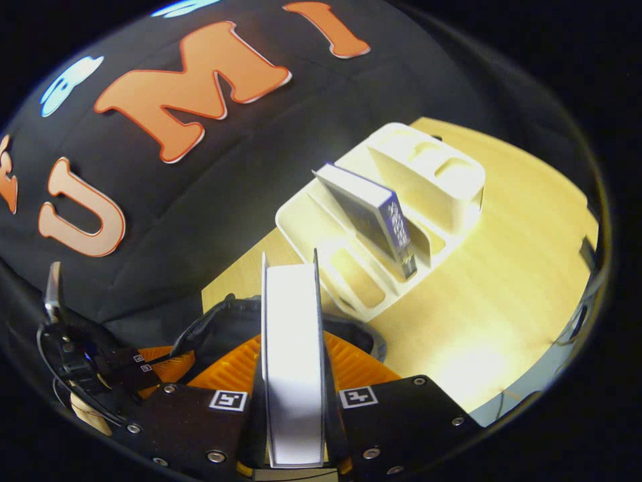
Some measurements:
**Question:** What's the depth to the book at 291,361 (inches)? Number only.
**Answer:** 4.0

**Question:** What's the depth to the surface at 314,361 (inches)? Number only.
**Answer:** 4.0

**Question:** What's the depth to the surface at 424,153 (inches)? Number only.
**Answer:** 13.6

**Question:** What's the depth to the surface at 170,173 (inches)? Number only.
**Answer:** 14.6

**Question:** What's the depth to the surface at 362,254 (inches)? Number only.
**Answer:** 19.0

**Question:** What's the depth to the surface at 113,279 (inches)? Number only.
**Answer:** 18.4

